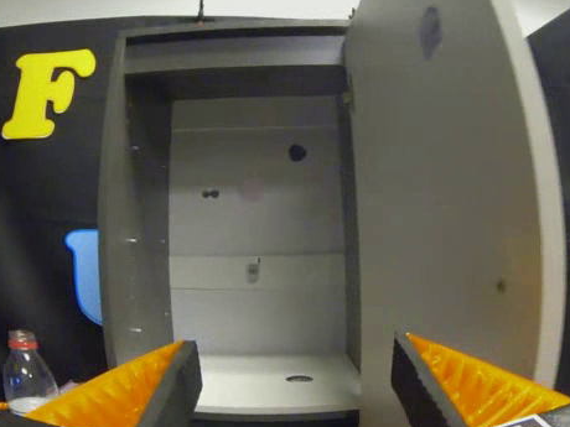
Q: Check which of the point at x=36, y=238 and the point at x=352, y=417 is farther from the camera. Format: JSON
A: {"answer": "point at x=36, y=238"}
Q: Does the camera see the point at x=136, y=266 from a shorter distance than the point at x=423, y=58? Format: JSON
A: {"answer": false}
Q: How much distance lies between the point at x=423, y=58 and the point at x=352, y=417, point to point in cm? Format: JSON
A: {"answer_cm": 53.2}
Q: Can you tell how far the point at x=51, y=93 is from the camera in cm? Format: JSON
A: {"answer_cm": 97.4}
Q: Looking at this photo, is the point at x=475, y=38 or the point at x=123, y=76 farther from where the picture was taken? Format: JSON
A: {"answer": "point at x=123, y=76"}
